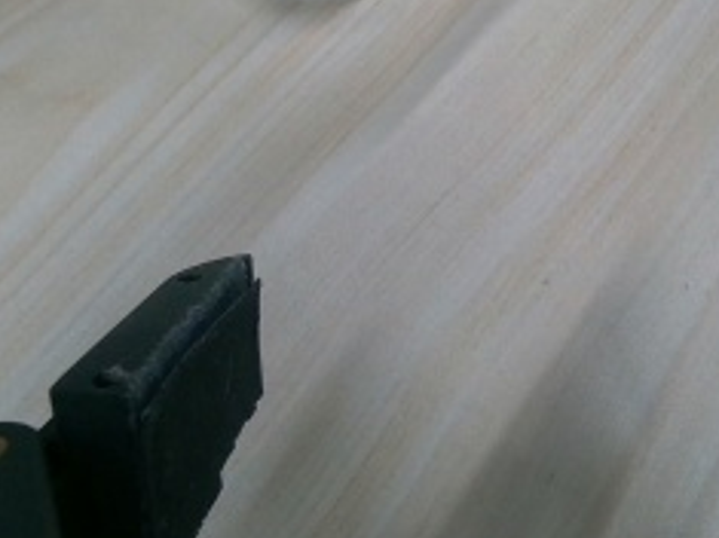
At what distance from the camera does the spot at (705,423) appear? 0.120 m.
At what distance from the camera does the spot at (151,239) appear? 0.139 m.
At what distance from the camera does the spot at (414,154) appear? 0.144 m.
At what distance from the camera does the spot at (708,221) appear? 0.136 m.
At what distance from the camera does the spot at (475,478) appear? 0.119 m.
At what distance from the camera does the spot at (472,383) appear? 0.125 m.
